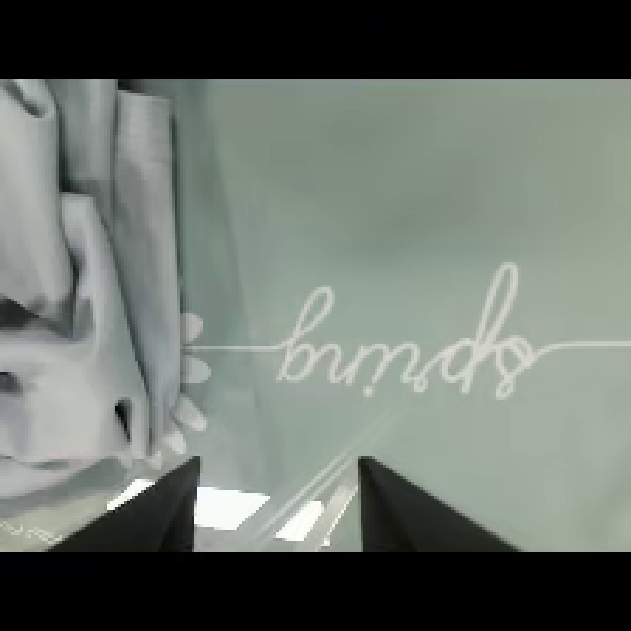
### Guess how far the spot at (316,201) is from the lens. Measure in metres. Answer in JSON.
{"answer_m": 0.231}

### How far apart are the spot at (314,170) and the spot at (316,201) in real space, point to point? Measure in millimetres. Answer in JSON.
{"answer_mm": 11}

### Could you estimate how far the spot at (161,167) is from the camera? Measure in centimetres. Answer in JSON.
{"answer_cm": 25.9}

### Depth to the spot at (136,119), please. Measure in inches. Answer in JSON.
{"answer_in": 10.2}

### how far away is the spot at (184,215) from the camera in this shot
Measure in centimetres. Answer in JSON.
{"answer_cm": 26.1}

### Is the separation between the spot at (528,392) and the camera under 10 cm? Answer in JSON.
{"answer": false}

